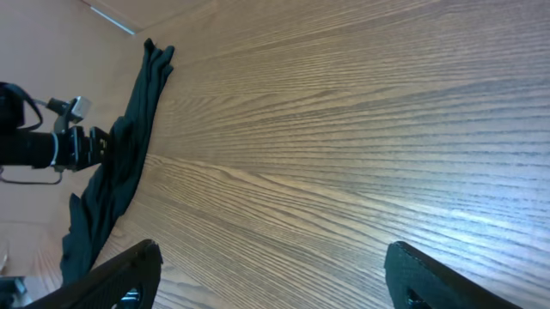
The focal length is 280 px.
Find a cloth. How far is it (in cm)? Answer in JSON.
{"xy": [98, 209], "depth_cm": 59.2}
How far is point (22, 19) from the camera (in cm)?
73.1
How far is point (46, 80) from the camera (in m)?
0.79
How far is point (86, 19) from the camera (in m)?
0.84
